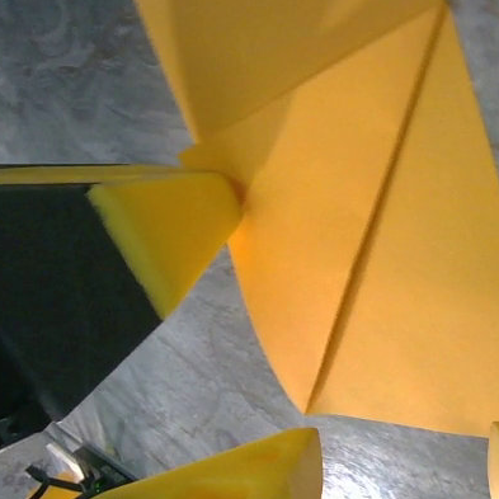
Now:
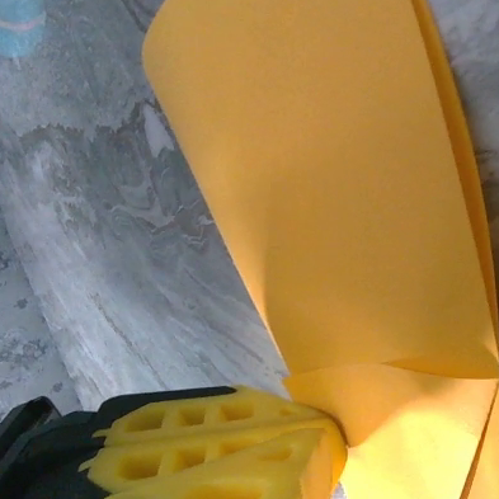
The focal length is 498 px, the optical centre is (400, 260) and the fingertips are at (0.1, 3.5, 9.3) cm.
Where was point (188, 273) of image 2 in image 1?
[108, 108]
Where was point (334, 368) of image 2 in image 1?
[242, 123]
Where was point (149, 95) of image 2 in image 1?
out of view
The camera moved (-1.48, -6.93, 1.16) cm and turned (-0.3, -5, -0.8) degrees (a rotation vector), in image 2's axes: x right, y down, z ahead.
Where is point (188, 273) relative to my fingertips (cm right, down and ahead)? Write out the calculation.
Match in image 1: (108, 108)
Lens distortion: small
With the camera's turn undone = (108, 108) rotated by (0.3, 5, 0.8) degrees = (165, 108)
Shift in y = 108 − 273 = -165 px
Pixels from centre = 108 − 260 = -152 px
Depth = (focal length × move down − pixels from centre × move ahead) ÷ shift = (498 × (-6.93) − (-152) × 1.16) ÷ (-165) = (-3451.14 − (-176.32)) ÷ (-165) = -3274.82 ÷ (-165) = 19.8 cm
Right of the camera = (x − centre x) × depth ÷ focal length = (188 − 400) × 19.8 ÷ 498 = -8.4 cm
Down from the camera = (y − centre y) × depth ÷ focal length = (273 − 260) × 19.8 ÷ 498 = 0.5 cm
From the fingertips = (right, down, depth) − fingertips = (-8.4, 0.5, 19.8) − (0.1, 3.5, 9.3) = (-8.5, -3.0, 10.5) cm
Would closing now pinch that exact spot? no
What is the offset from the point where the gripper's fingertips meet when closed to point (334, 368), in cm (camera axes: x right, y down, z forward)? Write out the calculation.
Match in image 1: (242, 123)
Lens distortion: small
With the camera's turn undone = (242, 123) rotated by (0.3, 5, 0.8) degrees = (290, 122)
Shift in y = 122 − 368 = -246 px
Pixels from centre = 122 − 260 = -138 px
Depth = (focal length × move down − pixels from centre × move ahead) ÷ shift = (498 × (-6.93) − (-138) × 1.16) ÷ (-246) = (-3451.14 − (-160.08)) ÷ (-246) = -3291.06 ÷ (-246) = 13.4 cm
Right of the camera = (x − centre x) × depth ÷ focal length = (334 − 400) × 13.4 ÷ 498 = -1.8 cm
Down from the camera = (y − centre y) × depth ÷ focal length = (368 − 260) × 13.4 ÷ 498 = 2.9 cm
From the fingertips = (right, down, depth) − fingertips = (-1.8, 2.9, 13.4) − (0.1, 3.5, 9.3) = (-1.9, -0.6, 4.1) cm
Would closing now pinch that exact spot? no
